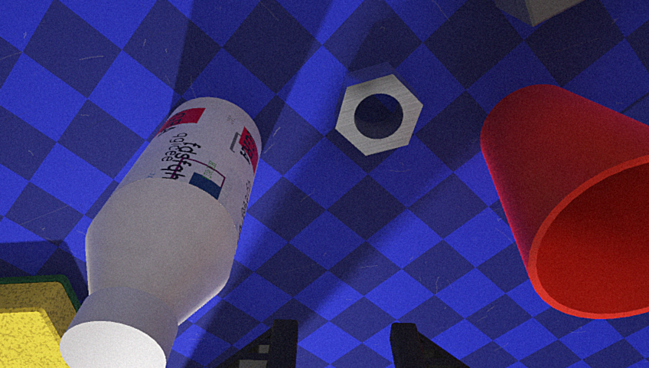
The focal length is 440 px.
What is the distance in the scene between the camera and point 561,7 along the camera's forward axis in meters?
0.17

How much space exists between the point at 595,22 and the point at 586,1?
1.2 centimetres

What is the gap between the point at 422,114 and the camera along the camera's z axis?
0.24 metres

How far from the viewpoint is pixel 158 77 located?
22.7 centimetres

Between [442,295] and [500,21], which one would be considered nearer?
[500,21]

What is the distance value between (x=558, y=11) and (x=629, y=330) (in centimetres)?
27.7

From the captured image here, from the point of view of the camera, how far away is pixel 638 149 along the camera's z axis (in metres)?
0.15

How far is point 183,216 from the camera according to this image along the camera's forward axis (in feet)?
0.49

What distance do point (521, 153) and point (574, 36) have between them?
0.253ft

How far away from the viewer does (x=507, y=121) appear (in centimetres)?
21.5

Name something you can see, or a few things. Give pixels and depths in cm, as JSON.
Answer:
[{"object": "bottle", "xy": [165, 238], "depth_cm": 14.5}, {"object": "cup", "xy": [550, 169], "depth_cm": 16.5}, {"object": "nut", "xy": [386, 129], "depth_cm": 23.1}]

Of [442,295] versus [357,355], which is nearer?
[442,295]

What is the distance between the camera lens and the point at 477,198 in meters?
0.27

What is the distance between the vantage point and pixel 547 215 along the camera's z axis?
0.15m

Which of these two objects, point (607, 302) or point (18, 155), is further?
point (18, 155)

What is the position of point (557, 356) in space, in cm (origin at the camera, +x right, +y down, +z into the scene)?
(18.4, 13.6, 34.7)

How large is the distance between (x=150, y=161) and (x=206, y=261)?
51 millimetres

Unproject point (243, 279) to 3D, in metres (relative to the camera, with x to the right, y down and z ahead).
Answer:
(-0.056, 0.066, 0.302)
